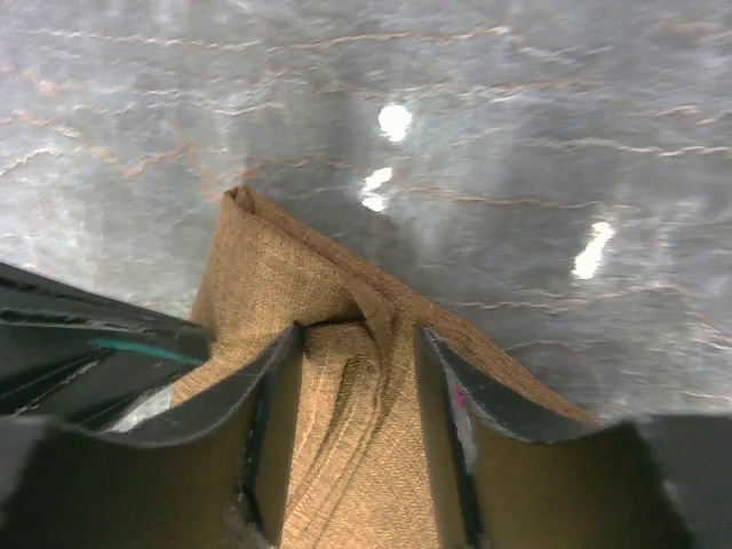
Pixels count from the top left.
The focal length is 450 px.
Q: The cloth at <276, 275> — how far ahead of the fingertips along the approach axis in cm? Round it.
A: 2 centimetres.
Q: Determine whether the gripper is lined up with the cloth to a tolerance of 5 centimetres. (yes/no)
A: Yes.
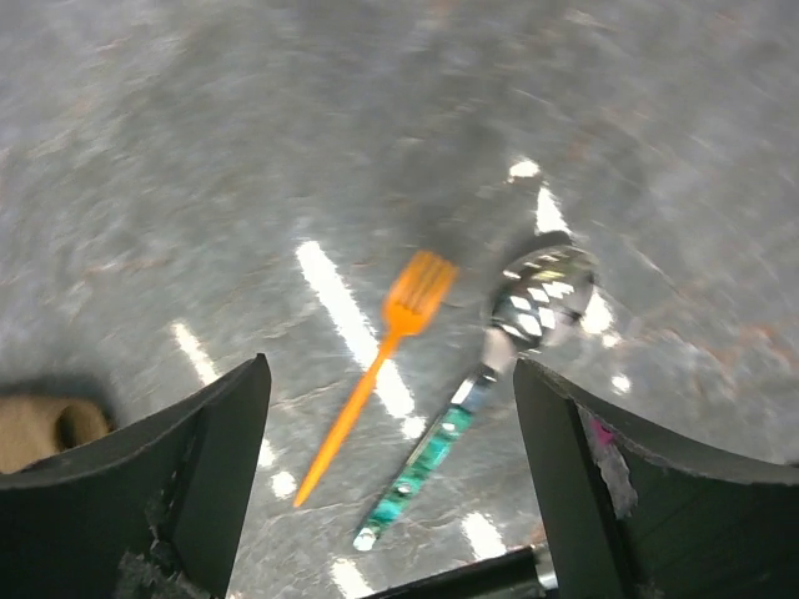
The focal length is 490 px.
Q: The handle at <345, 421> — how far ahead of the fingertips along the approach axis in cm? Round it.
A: 4 centimetres.
